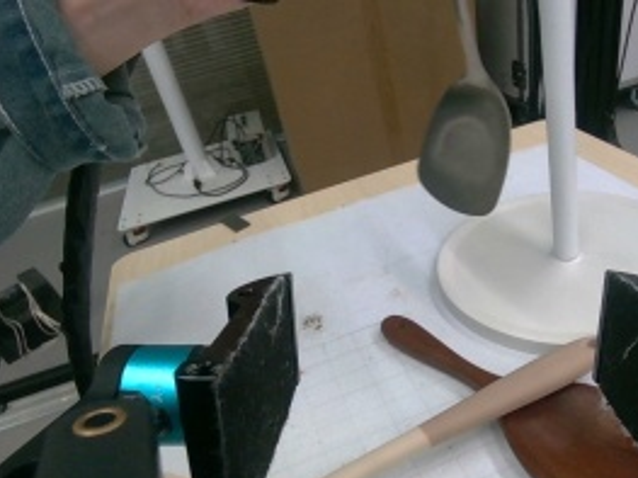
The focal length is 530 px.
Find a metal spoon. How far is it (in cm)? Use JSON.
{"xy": [466, 149], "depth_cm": 30.8}
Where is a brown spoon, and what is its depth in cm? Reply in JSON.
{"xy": [580, 454], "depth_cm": 28.3}
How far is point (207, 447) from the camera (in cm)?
6.8
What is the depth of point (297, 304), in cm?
45.6
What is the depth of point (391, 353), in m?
0.39
